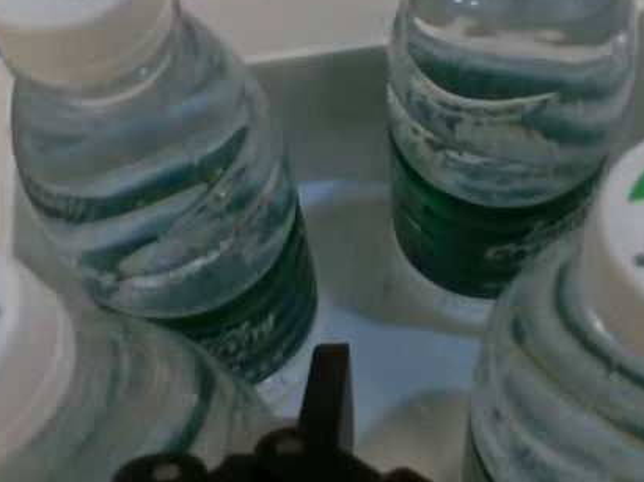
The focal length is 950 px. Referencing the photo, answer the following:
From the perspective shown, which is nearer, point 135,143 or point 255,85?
point 135,143

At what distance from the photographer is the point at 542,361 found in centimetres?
16.4

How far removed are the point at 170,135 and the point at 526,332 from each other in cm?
7.8

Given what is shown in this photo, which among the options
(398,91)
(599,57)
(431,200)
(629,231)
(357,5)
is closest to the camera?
(629,231)

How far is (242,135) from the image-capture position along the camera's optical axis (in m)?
0.201

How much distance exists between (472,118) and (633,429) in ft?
0.266

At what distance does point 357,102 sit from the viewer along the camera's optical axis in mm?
308

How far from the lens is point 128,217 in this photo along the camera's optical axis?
20.0 centimetres

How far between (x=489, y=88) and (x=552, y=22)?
20mm

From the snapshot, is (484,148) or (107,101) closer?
(107,101)

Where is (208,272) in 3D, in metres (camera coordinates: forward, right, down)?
(0.218, -0.026, 0.007)

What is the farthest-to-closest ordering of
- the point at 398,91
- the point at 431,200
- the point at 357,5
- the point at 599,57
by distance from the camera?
the point at 357,5, the point at 431,200, the point at 398,91, the point at 599,57

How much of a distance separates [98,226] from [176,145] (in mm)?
28

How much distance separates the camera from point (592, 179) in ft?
0.791

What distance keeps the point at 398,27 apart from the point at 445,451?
0.147 metres

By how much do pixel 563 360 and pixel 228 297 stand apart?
0.311 feet

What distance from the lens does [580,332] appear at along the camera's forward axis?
15.1cm

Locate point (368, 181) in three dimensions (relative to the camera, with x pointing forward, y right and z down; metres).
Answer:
(0.351, 0.017, -0.022)

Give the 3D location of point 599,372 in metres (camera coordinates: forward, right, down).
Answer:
(0.152, 0.045, 0.021)

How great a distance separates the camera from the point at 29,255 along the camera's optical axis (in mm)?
276

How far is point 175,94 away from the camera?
0.183 metres

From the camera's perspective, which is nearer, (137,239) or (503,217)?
(137,239)

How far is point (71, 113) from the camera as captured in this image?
17.9cm
